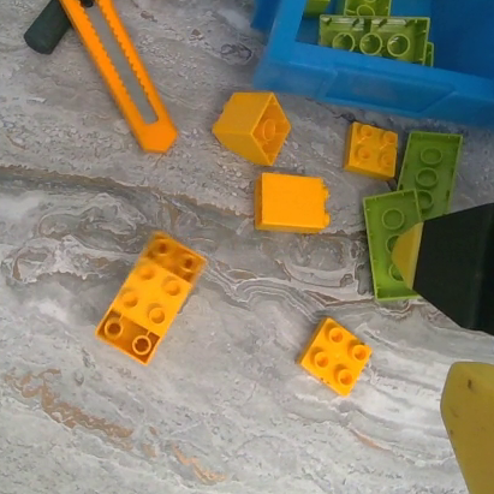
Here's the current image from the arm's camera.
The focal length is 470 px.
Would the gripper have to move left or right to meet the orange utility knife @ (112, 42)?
left

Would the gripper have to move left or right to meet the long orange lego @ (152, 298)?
left

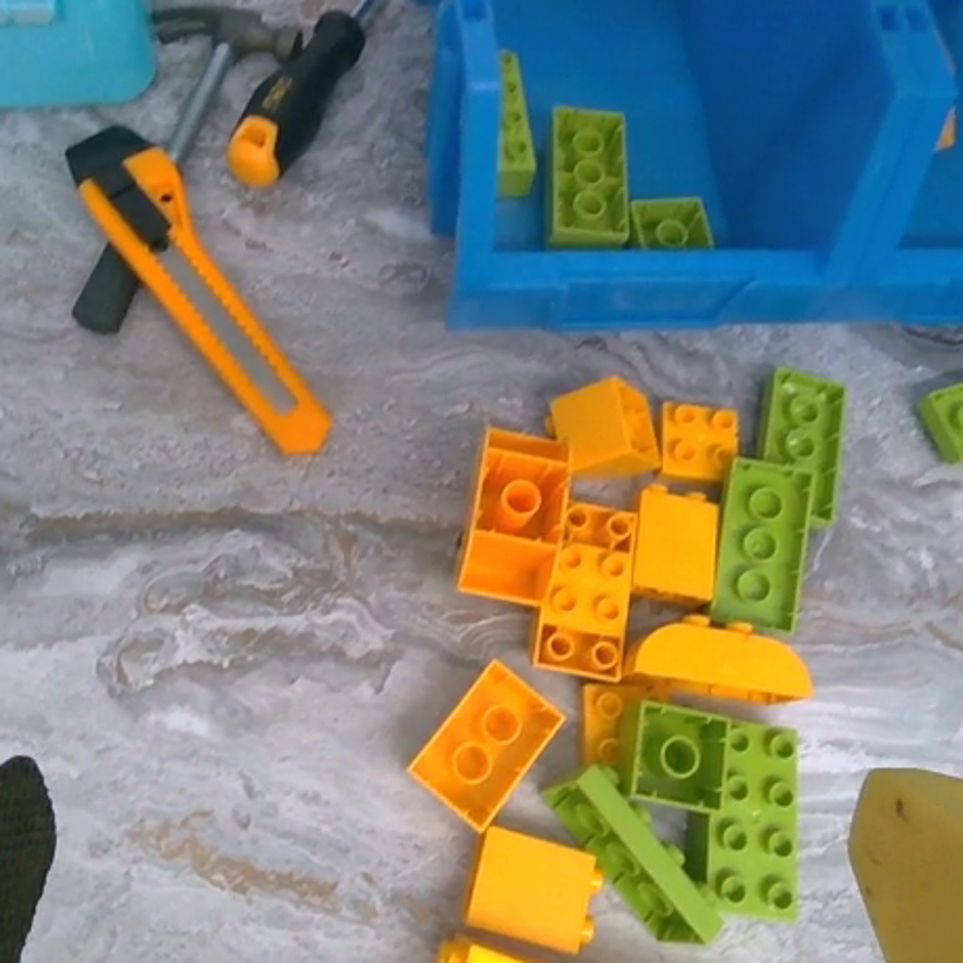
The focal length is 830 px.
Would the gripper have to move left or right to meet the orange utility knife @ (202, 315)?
left

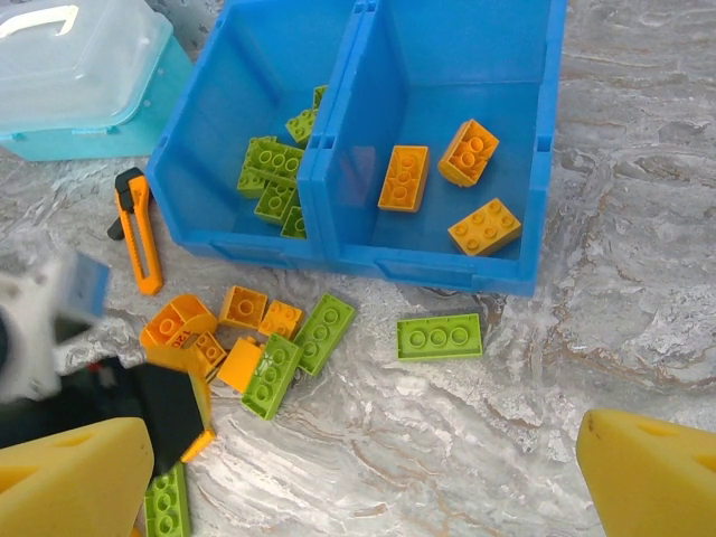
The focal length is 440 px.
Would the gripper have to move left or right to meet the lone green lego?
right

